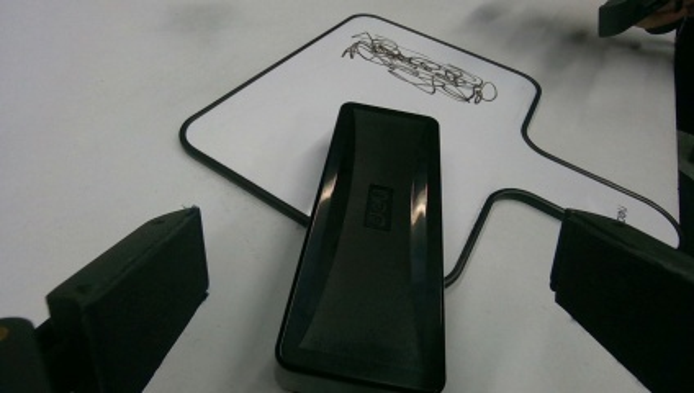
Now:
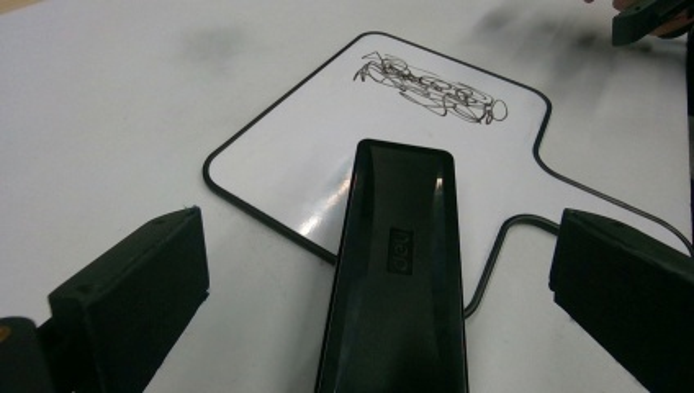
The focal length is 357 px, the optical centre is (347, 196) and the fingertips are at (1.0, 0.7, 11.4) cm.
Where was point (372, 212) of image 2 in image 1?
[351, 169]
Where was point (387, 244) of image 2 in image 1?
[365, 201]
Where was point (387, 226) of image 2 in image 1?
[366, 183]
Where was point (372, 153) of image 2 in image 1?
[355, 115]
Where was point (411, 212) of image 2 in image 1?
[392, 172]
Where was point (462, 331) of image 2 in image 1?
[441, 301]
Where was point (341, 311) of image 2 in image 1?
[310, 267]
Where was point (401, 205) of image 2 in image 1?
[382, 164]
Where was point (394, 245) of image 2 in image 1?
[373, 202]
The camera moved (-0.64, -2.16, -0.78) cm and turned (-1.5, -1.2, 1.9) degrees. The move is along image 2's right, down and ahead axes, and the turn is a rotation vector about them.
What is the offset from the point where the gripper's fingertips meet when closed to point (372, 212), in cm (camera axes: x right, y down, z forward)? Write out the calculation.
Match in image 1: (351, 169)
Lens distortion: small
With the camera's turn undone = (351, 169) rotated by (1.5, 1.2, -1.9) degrees = (357, 159)
Parallax in y = 159 − 212 = -53 px
Pixels from centre = 159 − 196 = -37 px
Depth = (focal length × move down − pixels from centre × move ahead) / parallax = (357 × (-2.16) − (-37) × (-0.78)) / (-53) = (-771.12 − 28.86) / (-53) = -799.98 / (-53) = 15.1 cm
Right of the camera = (x − centre x) × depth / focal length = (372 − 347) × 15.1 / 357 = 1.1 cm
Down from the camera = (y − centre y) × depth / focal length = (212 − 196) × 15.1 / 357 = 0.7 cm
Offset = (right, down, depth) − fingertips = (1.1, 0.7, 15.1) − (1.0, 0.7, 11.4) = (0.1, 0.0, 3.7) cm
Is that point where the fingertips would close? no
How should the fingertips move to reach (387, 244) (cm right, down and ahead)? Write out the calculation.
Match in image 1: (365, 201)
Lens distortion: small
With the camera's turn undone = (365, 201) rotated by (1.5, 1.2, -1.9) degrees = (373, 191)
Parallax in y = 191 − 244 = -53 px
Pixels from centre = 191 − 196 = -5 px
Depth = (focal length × move down − pixels from centre × move ahead) / parallax = (357 × (-2.16) − (-5) × (-0.78)) / (-53) = (-771.12 − 3.9) / (-53) = -775.02 / (-53) = 14.6 cm
Right of the camera = (x − centre x) × depth / focal length = (387 − 347) × 14.6 / 357 = 1.6 cm
Down from the camera = (y − centre y) × depth / focal length = (244 − 196) × 14.6 / 357 = 2.0 cm
Offset = (right, down, depth) − fingertips = (1.6, 2.0, 14.6) − (1.0, 0.7, 11.4) = (0.6, 1.3, 3.2) cm
Is that point where the fingertips would close? no
